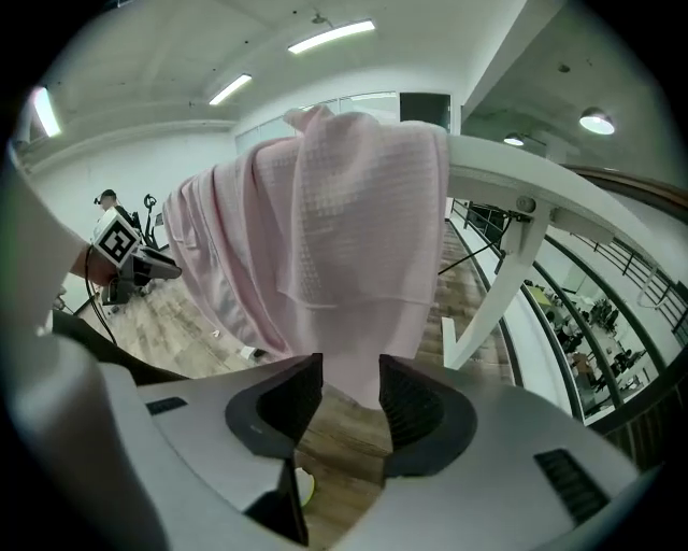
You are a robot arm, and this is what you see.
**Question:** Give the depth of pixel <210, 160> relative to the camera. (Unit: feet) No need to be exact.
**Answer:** 10 feet

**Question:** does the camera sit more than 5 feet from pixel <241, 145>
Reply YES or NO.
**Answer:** YES

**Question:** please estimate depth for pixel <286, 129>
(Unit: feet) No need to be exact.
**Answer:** 9 feet

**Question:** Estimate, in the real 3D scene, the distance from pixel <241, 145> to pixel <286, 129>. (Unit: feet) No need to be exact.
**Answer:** 4 feet

